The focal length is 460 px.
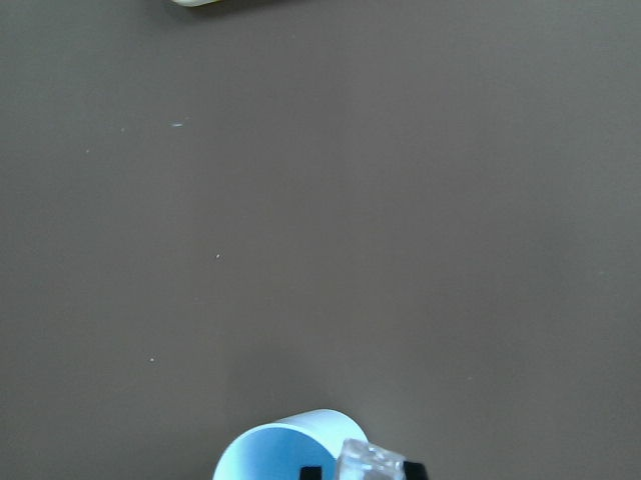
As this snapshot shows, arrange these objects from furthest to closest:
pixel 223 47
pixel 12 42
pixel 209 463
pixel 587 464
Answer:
1. pixel 12 42
2. pixel 223 47
3. pixel 209 463
4. pixel 587 464

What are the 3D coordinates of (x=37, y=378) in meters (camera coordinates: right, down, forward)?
(-0.229, 0.113, 0.373)

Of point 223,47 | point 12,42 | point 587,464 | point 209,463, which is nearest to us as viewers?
point 587,464

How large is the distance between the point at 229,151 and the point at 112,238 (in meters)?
0.12

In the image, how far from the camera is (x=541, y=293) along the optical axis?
0.27 meters

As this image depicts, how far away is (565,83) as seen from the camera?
11.23 inches

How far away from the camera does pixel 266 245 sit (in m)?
0.33

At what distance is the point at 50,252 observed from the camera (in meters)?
0.39

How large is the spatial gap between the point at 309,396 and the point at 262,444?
59 millimetres

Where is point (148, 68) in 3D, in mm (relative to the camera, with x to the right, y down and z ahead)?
(-142, -140, 380)

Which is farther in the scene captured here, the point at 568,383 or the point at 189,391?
the point at 189,391

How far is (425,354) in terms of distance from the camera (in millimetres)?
289

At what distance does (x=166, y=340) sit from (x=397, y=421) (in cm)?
17.5

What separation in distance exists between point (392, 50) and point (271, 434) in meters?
0.26

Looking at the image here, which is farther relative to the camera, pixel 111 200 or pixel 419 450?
pixel 111 200

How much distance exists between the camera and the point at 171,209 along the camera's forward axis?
1.168ft

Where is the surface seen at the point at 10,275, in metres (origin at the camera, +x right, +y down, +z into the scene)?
(-0.266, 0.032, 0.395)

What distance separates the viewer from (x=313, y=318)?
1.024 ft

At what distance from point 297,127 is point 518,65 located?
0.15m

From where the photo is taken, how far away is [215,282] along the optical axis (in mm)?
337

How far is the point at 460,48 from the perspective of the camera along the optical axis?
1.007 feet

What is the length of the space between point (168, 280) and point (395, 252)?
17.1cm

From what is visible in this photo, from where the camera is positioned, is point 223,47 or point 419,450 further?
point 223,47
